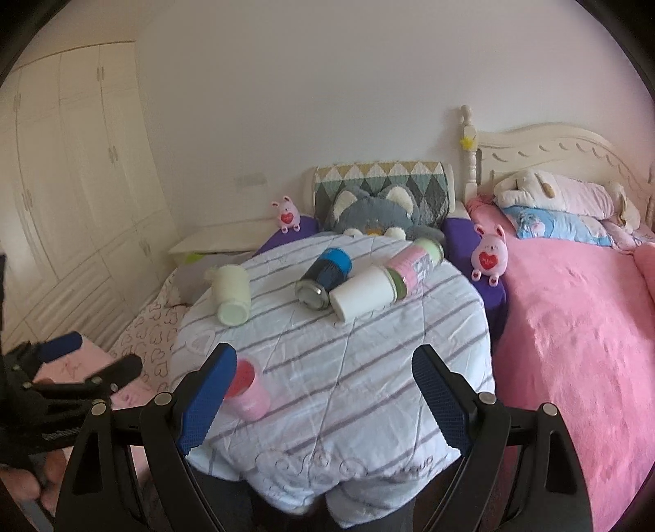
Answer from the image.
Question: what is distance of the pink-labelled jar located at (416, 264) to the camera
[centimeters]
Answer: Approximately 39.4cm.

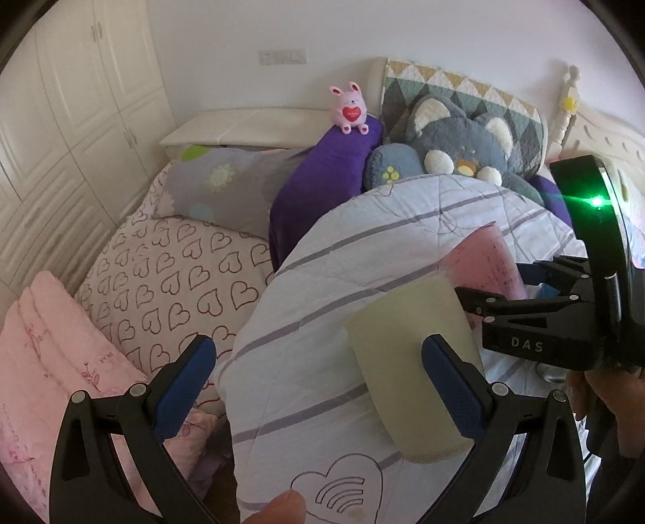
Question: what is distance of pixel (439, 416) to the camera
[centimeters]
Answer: Approximately 10.0cm.

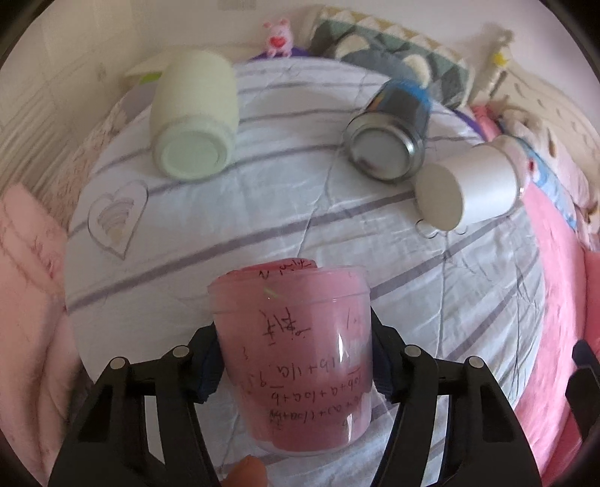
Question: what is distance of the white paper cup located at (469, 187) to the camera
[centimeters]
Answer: Approximately 12.3cm.

